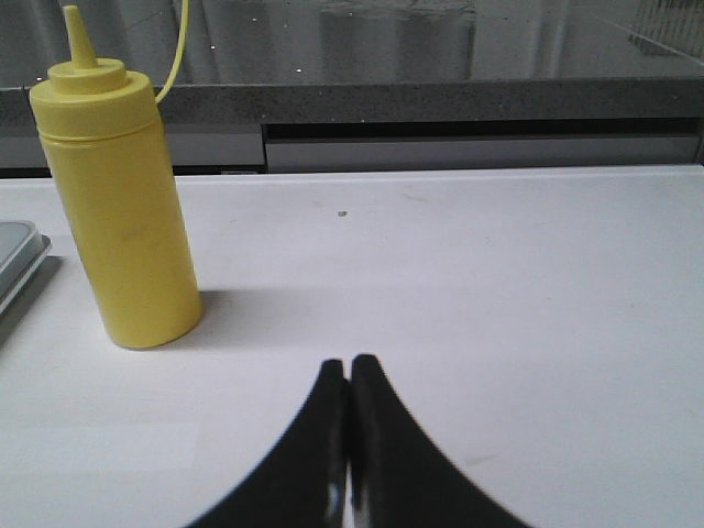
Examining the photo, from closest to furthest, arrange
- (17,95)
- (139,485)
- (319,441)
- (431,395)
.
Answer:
(319,441), (139,485), (431,395), (17,95)

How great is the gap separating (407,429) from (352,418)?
0.037ft

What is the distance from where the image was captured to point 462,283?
1.341ft

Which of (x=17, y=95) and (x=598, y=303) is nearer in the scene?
(x=598, y=303)

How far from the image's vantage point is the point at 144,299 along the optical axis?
13.07 inches

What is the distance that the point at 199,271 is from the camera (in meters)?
0.430

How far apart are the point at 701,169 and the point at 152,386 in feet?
1.860

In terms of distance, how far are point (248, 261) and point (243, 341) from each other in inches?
3.91

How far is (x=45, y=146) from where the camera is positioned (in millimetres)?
282

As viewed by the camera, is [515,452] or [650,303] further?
[650,303]

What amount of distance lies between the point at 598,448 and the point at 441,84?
14.10 inches

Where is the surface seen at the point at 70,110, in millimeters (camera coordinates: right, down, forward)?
(-136, -69, 267)

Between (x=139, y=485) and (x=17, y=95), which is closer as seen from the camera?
(x=139, y=485)

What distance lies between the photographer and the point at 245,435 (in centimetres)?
29.4

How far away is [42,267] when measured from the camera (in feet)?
1.429

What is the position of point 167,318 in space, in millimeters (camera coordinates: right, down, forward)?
(-115, 43, 347)

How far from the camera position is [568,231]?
0.469 m

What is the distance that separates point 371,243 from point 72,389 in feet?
0.805

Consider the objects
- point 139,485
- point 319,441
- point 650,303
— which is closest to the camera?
point 319,441

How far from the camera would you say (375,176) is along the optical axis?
1.877ft

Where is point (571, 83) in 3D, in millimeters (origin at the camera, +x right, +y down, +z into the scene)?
(212, -160, 521)

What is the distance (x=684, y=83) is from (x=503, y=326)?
1.110 feet

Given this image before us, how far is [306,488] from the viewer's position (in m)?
0.068
